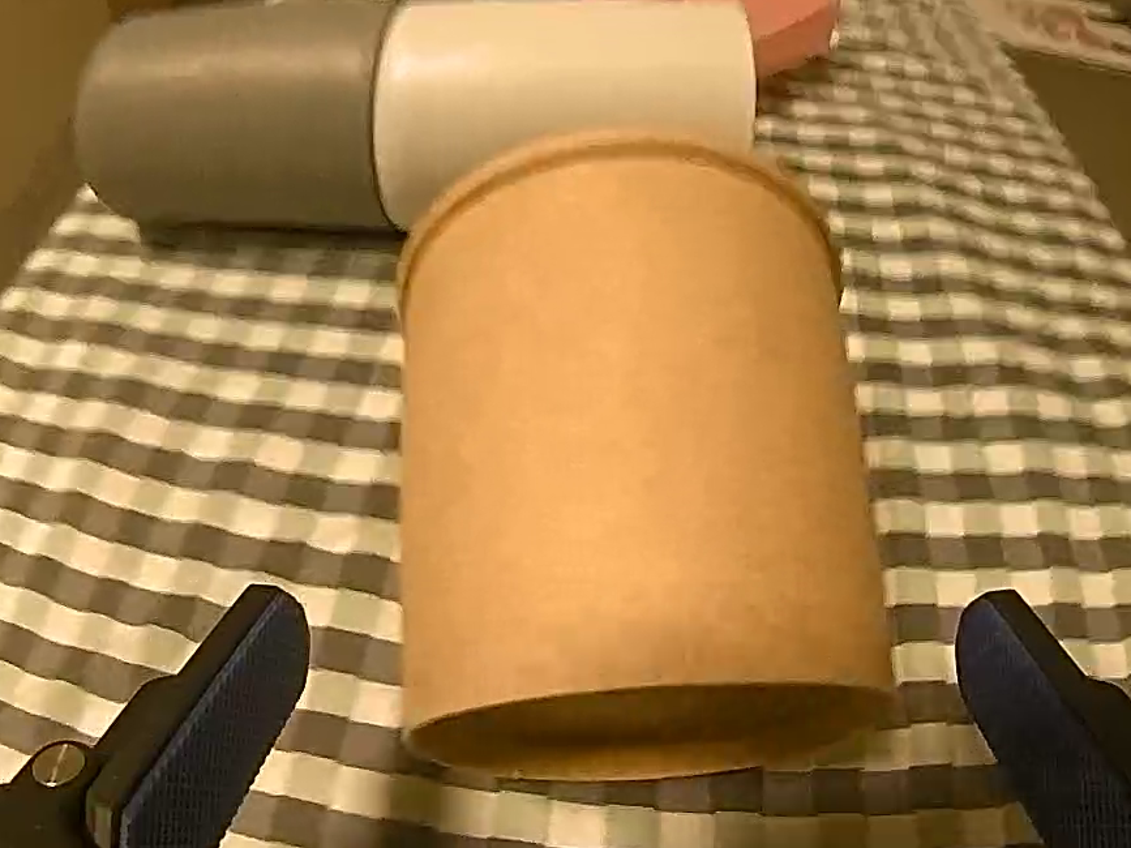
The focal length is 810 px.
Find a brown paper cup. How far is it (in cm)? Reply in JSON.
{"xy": [635, 509], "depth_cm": 9.6}
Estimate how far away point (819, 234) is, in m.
0.142
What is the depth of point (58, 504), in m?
0.161
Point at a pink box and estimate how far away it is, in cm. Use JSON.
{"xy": [788, 1], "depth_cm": 28.3}
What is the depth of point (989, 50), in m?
0.379
